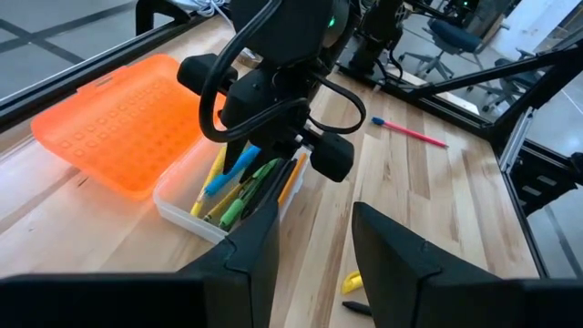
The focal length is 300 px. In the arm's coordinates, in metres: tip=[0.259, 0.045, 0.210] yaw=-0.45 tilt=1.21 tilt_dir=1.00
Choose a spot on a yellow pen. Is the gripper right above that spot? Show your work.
Yellow pen: at (207, 181)
Going straight down, the gripper lands: below the image
Error right in the image: about -0.060 m
Error up in the image: about 0.184 m
Image right, in the arm's axes = (cos(yaw), sin(yaw)) = (cos(-0.45), sin(-0.45)) = (0.900, -0.435)
Image up, in the arm's axes = (-sin(yaw), cos(yaw)) = (0.435, 0.900)
Move = error right * image right + error up * image up = -0.060 * (0.900, -0.435) + 0.184 * (0.435, 0.900) = (0.026, 0.192) m
New position = tip + move = (0.259, 0.045) + (0.026, 0.192) = (0.285, 0.237) m
Distance to move = sqrt(0.026^2 + 0.192^2) = 0.194 m
Lined up (within 0.02 m)? 0.194 >= 0.02, so no
